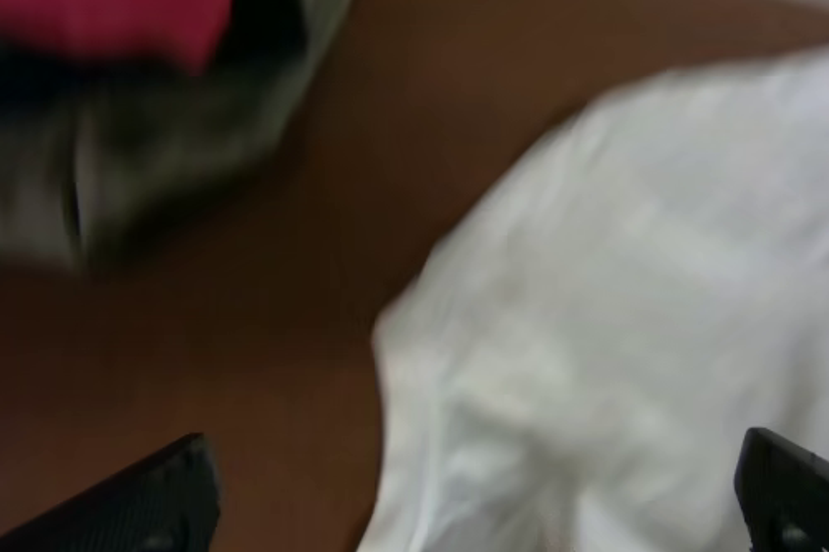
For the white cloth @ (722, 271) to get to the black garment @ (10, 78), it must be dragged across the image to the left.
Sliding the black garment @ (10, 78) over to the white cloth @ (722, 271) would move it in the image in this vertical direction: down.
